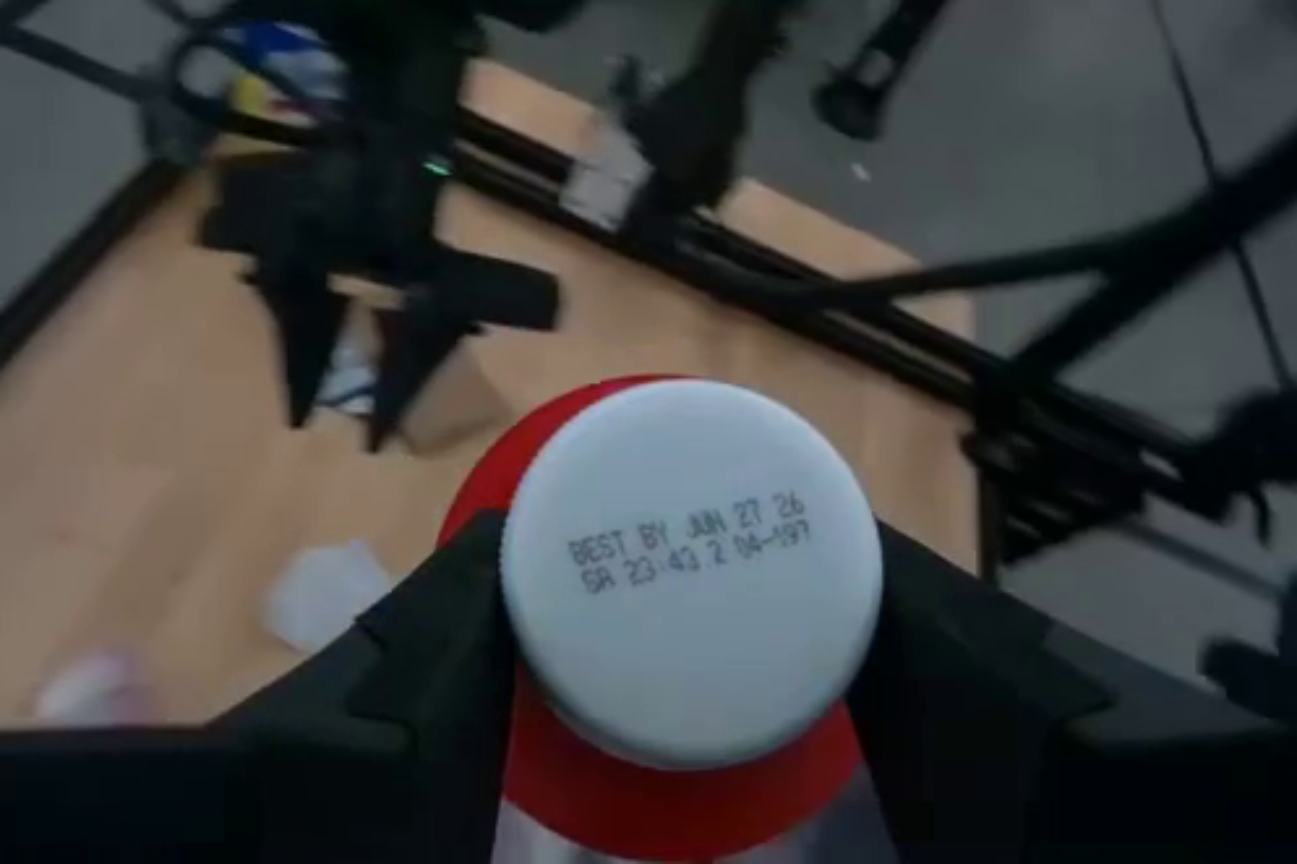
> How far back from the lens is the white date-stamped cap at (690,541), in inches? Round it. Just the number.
3
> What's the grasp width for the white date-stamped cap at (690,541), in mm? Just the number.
38
